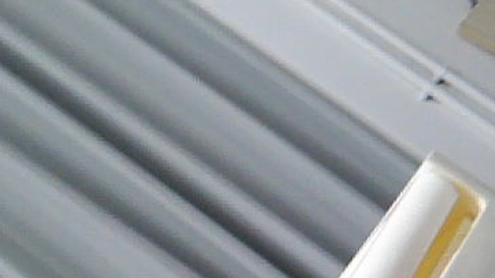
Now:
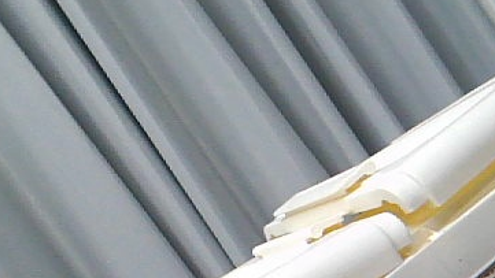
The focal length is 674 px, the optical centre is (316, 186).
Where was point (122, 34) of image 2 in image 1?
[47, 271]
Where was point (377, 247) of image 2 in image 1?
out of view
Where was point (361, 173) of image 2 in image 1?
out of view
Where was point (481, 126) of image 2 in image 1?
[377, 271]
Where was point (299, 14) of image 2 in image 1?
[213, 195]
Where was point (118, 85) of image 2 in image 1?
out of view
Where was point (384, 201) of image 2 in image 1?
out of view
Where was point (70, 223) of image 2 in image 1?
out of view
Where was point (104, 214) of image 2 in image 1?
out of view
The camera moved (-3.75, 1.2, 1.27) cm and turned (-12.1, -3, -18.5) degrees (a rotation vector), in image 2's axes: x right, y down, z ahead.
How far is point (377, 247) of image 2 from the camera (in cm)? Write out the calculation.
Match in image 1: out of view, so can't triangulate
Depth ≈ 31.3 cm
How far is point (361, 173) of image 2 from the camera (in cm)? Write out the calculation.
Match in image 1: out of view, so can't triangulate
Depth ≈ 38.5 cm
